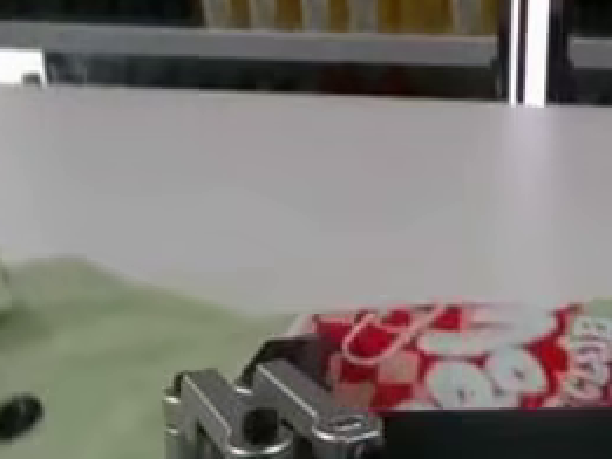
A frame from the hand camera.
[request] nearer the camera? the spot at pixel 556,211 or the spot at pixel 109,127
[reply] spot at pixel 556,211
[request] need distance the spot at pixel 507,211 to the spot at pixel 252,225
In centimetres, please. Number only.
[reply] 12.8
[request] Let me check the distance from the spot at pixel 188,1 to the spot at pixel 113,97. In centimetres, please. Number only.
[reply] 61.5
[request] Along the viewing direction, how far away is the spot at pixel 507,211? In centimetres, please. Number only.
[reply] 38.8
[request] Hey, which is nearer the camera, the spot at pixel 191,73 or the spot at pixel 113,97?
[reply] spot at pixel 113,97
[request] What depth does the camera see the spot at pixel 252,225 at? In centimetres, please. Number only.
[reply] 40.0
